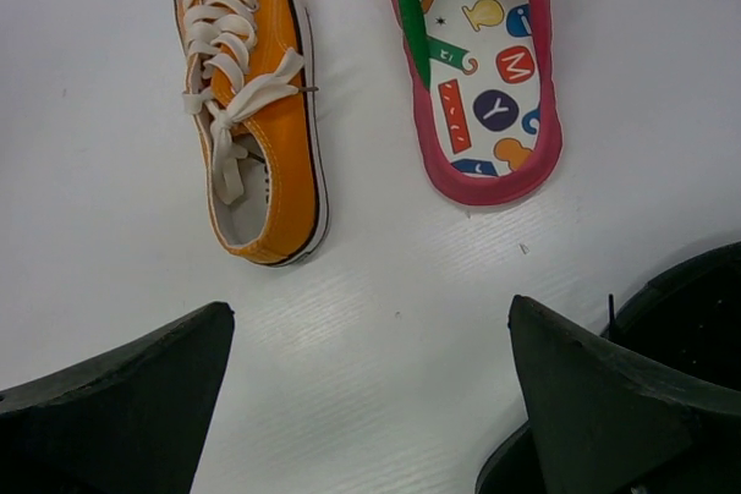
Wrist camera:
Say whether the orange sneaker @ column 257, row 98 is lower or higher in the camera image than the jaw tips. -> higher
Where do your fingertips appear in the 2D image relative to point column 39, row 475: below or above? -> above
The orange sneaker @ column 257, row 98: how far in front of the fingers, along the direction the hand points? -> ~16.0 cm
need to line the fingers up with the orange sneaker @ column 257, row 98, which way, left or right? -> left
